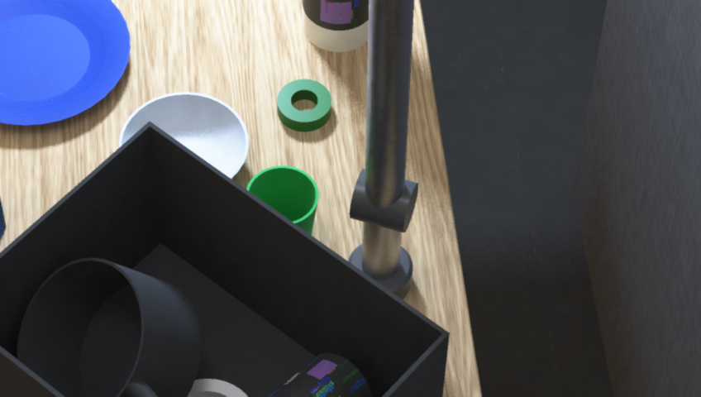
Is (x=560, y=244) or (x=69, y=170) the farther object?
(x=560, y=244)

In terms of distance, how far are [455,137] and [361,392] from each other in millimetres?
1398

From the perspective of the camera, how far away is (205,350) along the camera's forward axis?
2.319m

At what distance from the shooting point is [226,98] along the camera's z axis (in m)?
2.525

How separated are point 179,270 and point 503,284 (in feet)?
3.604

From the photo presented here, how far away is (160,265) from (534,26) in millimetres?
1466

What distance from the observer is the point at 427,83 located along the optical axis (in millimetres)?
2543

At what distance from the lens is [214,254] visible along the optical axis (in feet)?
7.616

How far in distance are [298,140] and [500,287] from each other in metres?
0.964

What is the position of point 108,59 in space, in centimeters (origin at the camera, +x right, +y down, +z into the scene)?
(-28.8, -16.6, 253.9)

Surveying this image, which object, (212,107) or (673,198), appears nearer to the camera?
(212,107)

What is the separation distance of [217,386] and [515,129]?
1.427m

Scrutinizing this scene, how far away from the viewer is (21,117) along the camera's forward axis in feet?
8.134

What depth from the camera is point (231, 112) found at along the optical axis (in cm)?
246.2

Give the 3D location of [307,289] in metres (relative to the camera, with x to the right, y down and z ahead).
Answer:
(-0.045, 0.094, 2.222)

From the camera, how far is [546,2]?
3730 millimetres

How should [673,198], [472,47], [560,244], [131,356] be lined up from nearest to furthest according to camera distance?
[131,356], [673,198], [560,244], [472,47]

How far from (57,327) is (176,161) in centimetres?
21.6

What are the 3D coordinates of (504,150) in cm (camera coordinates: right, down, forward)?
(25.6, -7.9, 354.0)

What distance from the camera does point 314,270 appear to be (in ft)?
7.161

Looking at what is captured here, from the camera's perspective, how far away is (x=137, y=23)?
8.492 feet

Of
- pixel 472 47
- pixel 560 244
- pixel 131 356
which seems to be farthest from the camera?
pixel 472 47
